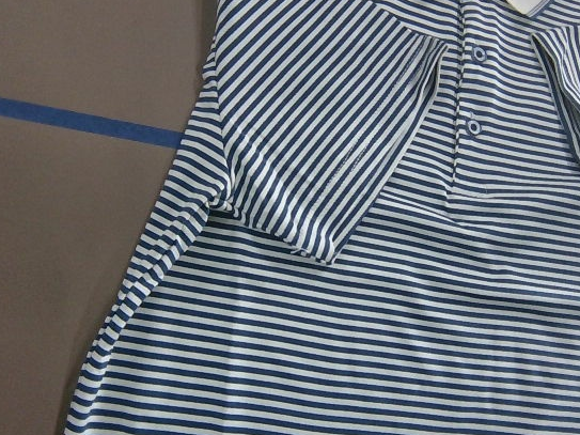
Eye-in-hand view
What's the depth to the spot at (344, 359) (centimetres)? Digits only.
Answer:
27.9
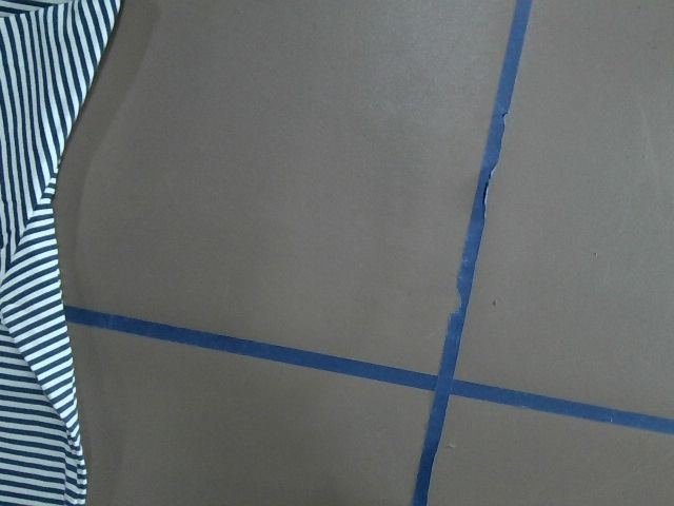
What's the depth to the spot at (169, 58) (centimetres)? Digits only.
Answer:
29.7
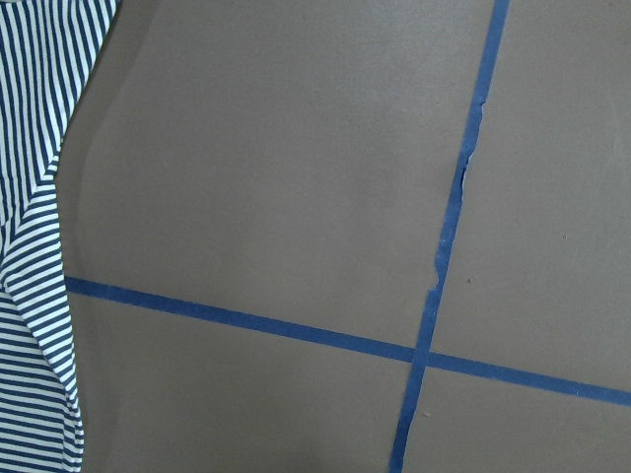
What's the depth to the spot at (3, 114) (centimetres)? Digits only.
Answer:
28.2
